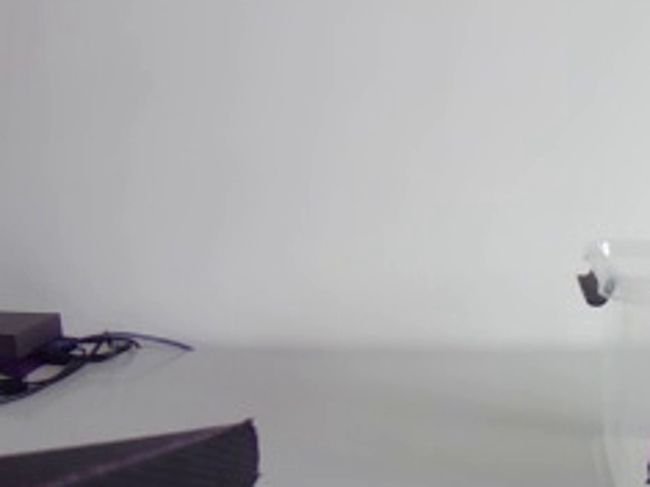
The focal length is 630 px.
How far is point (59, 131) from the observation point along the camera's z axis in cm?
84.6

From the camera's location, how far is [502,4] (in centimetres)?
71.9

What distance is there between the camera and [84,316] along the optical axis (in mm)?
880

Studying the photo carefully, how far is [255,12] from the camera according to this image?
77.5cm

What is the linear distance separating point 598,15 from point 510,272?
351 millimetres

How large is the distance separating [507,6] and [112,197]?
0.580m

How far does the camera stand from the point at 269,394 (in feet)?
2.199

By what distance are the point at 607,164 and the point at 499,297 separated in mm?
219

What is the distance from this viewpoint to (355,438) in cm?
54.8

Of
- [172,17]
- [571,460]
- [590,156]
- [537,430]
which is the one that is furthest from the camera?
[172,17]

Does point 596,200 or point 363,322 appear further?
point 363,322

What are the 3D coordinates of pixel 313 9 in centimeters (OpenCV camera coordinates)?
(-2.3, -29.6, 76.1)

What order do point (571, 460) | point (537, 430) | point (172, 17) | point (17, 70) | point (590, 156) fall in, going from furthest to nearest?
point (17, 70) > point (172, 17) > point (590, 156) > point (537, 430) > point (571, 460)

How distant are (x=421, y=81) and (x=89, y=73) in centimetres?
46.2

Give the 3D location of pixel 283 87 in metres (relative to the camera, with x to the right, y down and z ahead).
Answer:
(-0.057, -0.197, 0.781)

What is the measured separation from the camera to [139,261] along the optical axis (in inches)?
33.45

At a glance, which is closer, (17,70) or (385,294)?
(385,294)

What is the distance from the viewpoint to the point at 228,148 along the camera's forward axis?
31.68 inches

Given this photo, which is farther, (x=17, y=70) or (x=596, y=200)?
(x=17, y=70)

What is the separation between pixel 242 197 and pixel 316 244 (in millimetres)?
116

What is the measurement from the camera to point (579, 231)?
740 millimetres

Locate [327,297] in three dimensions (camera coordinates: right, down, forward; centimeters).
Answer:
(0.3, 6.9, 81.0)
